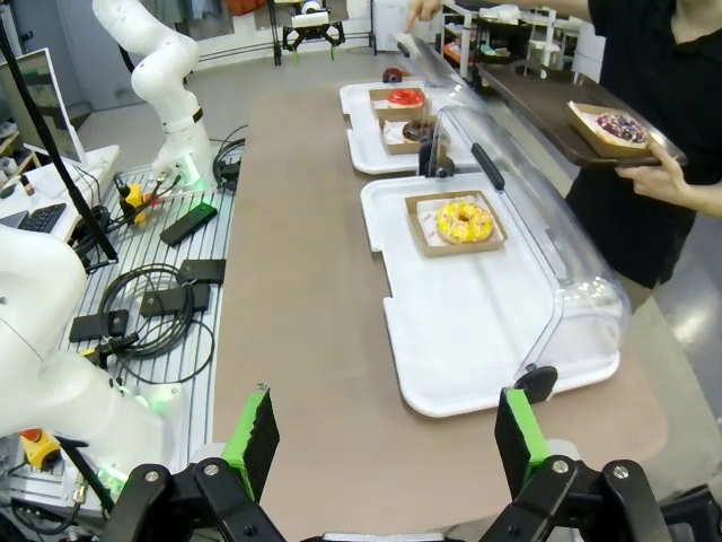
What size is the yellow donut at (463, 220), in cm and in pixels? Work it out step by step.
True size: about 9.3 cm
Edge pixels: (437, 221), (492, 221)
Size in pixels = 492 - 437 = 55 px
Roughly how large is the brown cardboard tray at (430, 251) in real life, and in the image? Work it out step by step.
True size: about 15.3 cm
Edge pixels: (411, 228), (499, 218)
Size in pixels = sqrt((499 - 411)^2 + (228 - 218)^2) = 89 px
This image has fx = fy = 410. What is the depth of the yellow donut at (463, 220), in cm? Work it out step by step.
Distance from the camera = focal length * true size / size in pixels = 410 * 9.3 / 55 = 69.3 cm
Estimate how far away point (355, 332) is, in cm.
55.7
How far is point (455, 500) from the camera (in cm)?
40.1
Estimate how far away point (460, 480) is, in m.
0.416
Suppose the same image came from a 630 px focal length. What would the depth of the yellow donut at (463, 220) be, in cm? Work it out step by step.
Distance from the camera = focal length * true size / size in pixels = 630 * 9.3 / 55 = 106.5 cm
